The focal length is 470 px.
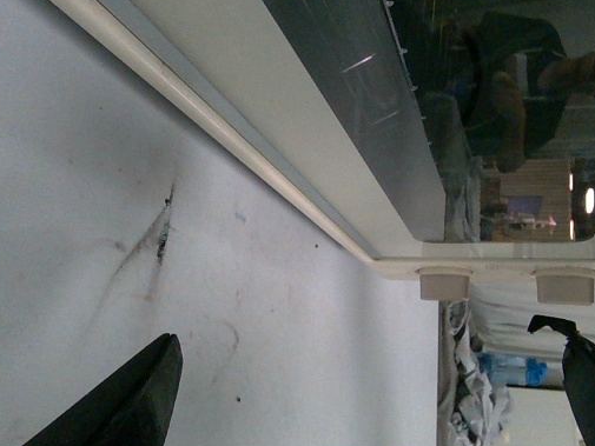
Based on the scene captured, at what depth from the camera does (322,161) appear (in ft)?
0.599

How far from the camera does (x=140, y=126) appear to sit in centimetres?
16.4

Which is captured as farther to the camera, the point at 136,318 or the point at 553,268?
the point at 553,268

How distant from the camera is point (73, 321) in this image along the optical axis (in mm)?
135

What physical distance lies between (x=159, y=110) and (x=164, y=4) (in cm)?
6.5

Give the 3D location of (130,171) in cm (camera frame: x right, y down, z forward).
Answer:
(-5.5, -1.7, 15.8)

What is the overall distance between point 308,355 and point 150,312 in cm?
14.8

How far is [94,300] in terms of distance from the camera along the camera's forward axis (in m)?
0.143

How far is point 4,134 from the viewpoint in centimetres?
12.0

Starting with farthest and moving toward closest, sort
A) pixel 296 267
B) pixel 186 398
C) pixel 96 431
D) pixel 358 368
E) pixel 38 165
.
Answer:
1. pixel 358 368
2. pixel 296 267
3. pixel 186 398
4. pixel 38 165
5. pixel 96 431

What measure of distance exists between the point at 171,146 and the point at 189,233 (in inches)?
1.33

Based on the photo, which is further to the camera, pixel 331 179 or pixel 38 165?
pixel 331 179

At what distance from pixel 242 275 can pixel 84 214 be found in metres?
0.092

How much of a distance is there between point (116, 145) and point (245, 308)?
0.332 ft

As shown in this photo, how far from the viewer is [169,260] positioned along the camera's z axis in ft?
0.570

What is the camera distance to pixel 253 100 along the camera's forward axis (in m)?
0.147

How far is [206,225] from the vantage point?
196 mm

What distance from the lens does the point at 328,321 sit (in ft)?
1.056

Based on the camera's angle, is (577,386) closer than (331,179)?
Yes

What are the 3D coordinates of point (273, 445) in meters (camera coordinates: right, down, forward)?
(-0.012, 0.117, 0.244)

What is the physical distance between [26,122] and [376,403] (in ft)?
1.279

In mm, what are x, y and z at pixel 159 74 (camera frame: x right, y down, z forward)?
(-36, -39, 125)

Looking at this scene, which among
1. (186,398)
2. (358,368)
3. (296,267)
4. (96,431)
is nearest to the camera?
(96,431)
